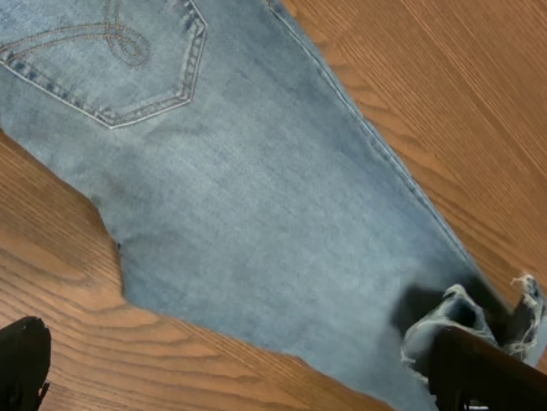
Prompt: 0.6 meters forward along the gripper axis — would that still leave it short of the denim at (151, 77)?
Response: no

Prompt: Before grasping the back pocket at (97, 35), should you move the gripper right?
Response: no

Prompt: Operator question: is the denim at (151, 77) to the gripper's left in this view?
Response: yes

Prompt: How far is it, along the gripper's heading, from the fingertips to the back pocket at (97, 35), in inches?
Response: ~9.6 inches

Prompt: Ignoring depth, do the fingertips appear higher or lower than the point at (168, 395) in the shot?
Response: higher

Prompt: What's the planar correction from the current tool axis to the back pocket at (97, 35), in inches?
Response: left by 4.2 inches, up by 2.0 inches

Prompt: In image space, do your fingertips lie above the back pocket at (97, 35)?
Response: no

